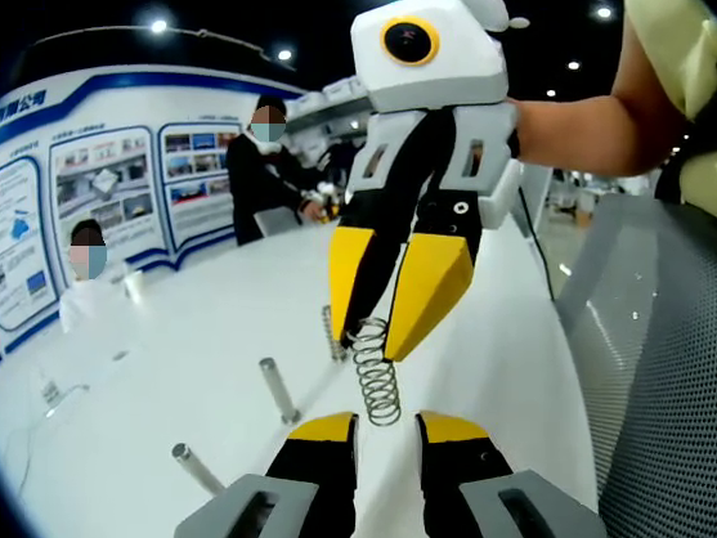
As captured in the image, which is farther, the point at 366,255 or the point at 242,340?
the point at 242,340

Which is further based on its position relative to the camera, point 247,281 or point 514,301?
point 247,281

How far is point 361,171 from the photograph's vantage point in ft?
0.426

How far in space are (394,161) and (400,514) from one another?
0.186 metres

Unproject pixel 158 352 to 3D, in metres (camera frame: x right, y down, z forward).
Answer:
(-0.308, 0.119, 0.320)

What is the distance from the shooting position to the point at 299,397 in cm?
21.6

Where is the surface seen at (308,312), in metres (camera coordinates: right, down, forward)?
(-0.073, 0.062, 0.388)

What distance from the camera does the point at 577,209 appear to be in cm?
330.9

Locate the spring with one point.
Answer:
(377,371)

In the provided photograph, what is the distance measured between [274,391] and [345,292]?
11.9 cm

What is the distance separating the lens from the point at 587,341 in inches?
8.07

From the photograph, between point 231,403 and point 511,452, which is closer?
point 511,452

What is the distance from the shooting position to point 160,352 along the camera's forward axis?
0.320 m

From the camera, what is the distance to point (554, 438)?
11.9cm

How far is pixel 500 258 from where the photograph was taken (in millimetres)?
492

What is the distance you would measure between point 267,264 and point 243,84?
8.980 feet

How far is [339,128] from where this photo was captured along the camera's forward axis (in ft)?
10.794

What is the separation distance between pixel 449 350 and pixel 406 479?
0.143 metres
